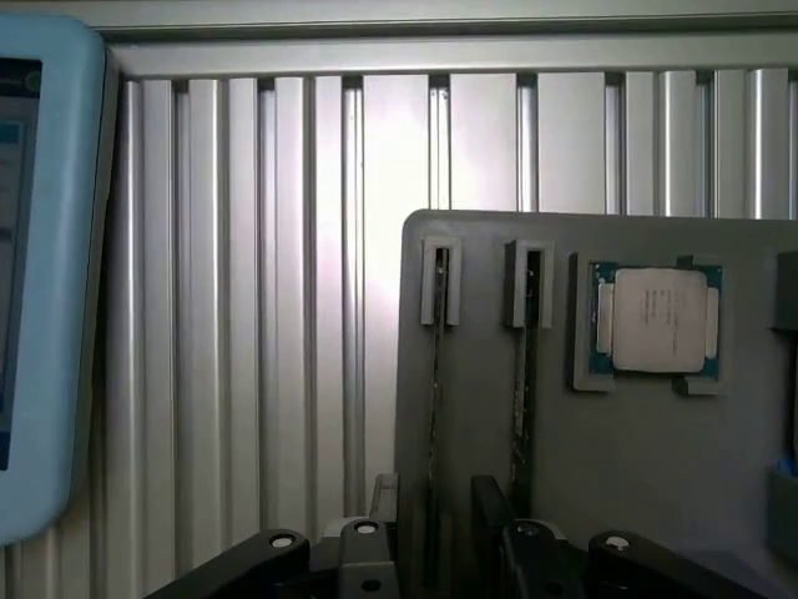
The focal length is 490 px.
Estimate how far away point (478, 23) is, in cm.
22.1
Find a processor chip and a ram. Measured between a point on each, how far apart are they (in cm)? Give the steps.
Processor chip: pixel (653, 320), depth ≈ 19.9 cm
Ram: pixel (438, 373), depth ≈ 21.3 cm
Gap across the image ≈ 9.0 cm
Depth gap = 21.3 - 19.9 = 1.4 cm
Distance = √(gap across the image² + depth gap²) = √(9.0² + 1.4²) = 9.1 cm
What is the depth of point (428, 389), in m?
0.216
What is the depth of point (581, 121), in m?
0.220
